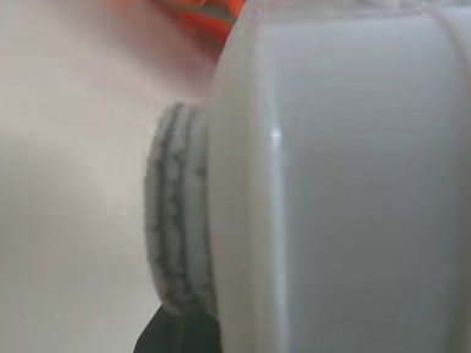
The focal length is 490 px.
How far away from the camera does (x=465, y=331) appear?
52mm

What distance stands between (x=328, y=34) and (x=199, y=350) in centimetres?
4.2

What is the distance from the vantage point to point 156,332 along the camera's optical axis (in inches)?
2.63

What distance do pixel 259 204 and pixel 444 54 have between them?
0.090 ft

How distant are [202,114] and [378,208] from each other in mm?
23

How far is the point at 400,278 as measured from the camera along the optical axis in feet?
0.170

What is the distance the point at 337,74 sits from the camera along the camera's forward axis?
0.055 m

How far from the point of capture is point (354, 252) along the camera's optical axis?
0.052m

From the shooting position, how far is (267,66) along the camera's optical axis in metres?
0.056

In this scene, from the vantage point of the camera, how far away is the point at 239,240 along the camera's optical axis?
5.3 cm

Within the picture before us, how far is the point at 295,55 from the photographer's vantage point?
5.7 cm

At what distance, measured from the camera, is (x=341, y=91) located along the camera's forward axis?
0.054 meters

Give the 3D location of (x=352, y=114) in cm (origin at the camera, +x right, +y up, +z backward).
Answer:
(1.3, 0.7, -5.3)

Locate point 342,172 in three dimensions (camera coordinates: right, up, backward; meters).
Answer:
(0.012, 0.000, -0.052)

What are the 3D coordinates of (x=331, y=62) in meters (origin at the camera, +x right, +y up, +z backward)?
(0.011, 0.013, -0.056)

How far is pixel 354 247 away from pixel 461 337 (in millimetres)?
16
